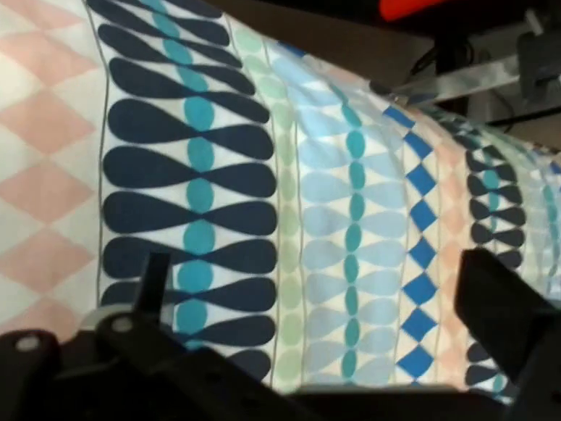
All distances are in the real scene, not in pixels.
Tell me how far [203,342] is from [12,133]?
0.123 metres

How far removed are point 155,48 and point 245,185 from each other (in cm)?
7.5

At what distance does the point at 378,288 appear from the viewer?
0.339 m

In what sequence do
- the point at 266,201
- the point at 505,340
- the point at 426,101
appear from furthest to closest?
the point at 426,101 > the point at 266,201 > the point at 505,340

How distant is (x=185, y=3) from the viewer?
280 millimetres

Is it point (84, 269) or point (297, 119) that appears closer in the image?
point (84, 269)

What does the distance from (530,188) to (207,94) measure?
37.8cm

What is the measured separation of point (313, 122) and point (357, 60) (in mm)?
984

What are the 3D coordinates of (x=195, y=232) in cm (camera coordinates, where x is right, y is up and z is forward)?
(-3.8, -1.0, 23.3)

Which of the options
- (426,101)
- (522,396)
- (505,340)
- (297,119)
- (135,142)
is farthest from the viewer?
(426,101)

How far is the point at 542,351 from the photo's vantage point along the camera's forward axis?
10.3 centimetres

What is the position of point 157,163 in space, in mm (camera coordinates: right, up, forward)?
(-51, 20, 217)

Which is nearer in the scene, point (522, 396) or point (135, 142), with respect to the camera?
point (522, 396)

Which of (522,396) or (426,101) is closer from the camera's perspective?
(522,396)

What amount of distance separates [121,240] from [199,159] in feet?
0.170

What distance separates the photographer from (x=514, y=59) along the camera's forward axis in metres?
0.360

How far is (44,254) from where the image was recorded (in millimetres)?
182

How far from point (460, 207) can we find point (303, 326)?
0.187m

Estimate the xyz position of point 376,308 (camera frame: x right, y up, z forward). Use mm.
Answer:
(59, -60, 339)

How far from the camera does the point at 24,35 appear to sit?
17.9 centimetres

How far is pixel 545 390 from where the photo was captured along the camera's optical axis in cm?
9.1

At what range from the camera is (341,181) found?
0.310 metres

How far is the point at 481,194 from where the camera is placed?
44.4cm
